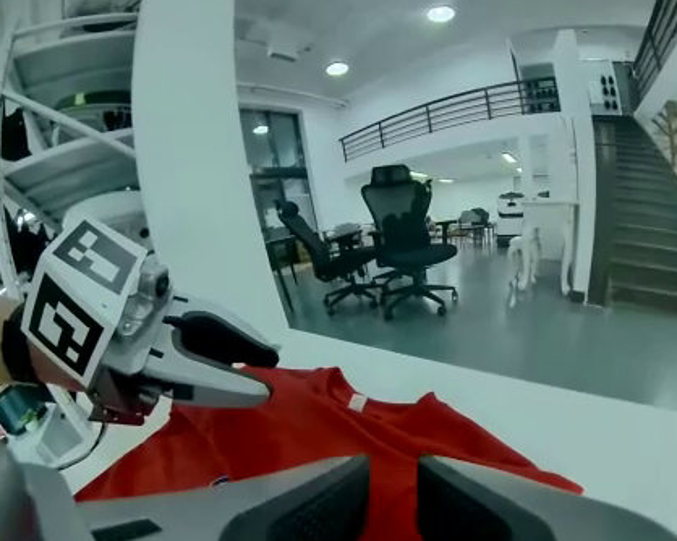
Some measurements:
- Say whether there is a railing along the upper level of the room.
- Yes, there is.
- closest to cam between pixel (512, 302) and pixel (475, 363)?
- Pixel (475, 363).
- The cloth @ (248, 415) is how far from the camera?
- 230mm.
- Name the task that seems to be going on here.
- Handling or folding a red shirt.
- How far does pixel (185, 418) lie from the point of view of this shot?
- 271mm.
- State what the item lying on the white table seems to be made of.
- Fabric.
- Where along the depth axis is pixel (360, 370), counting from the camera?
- 325mm.
